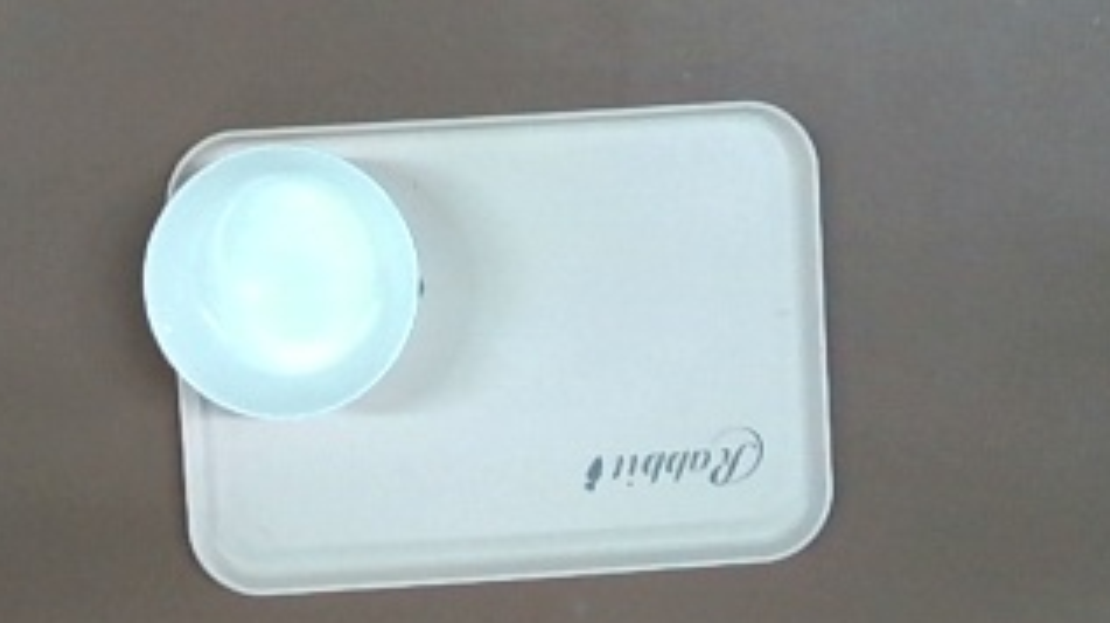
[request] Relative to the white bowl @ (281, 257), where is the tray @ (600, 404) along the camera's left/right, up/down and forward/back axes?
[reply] 0.149 m to the right, 0.071 m down, 0.024 m forward
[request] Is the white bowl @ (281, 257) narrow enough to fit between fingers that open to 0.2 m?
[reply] yes
